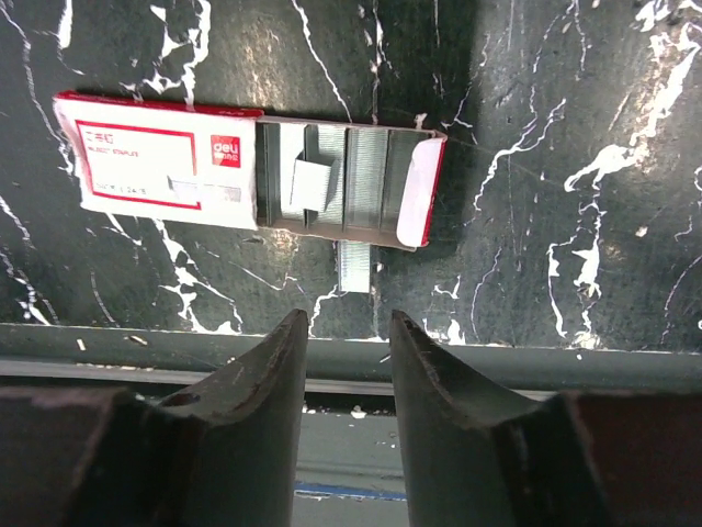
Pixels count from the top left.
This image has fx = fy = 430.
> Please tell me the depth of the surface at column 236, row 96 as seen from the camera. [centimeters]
Looking through the camera, the surface at column 236, row 96 is about 14.2 centimeters away.
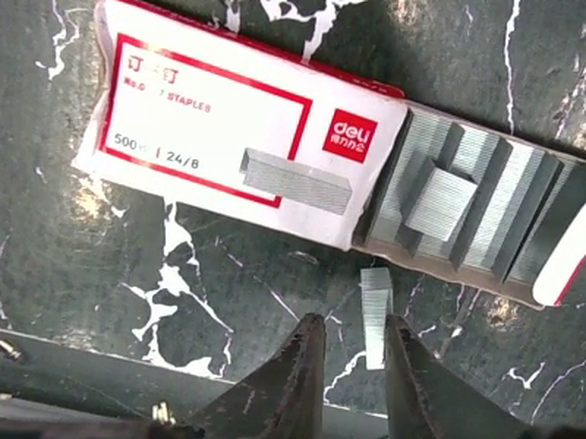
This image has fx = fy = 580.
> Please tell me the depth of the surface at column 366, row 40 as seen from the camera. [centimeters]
Looking through the camera, the surface at column 366, row 40 is about 13.3 centimeters away.
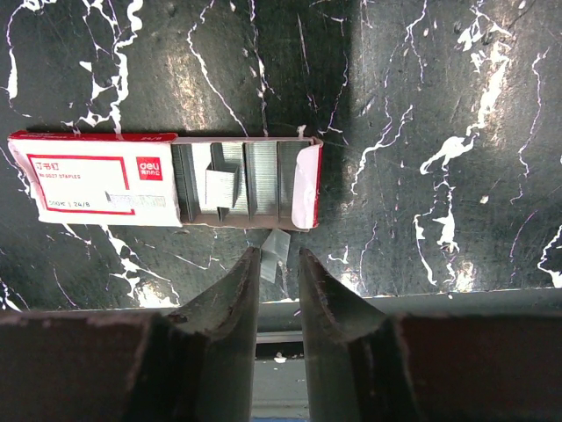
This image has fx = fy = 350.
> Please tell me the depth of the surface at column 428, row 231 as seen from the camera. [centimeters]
Looking through the camera, the surface at column 428, row 231 is about 16.1 centimeters away.
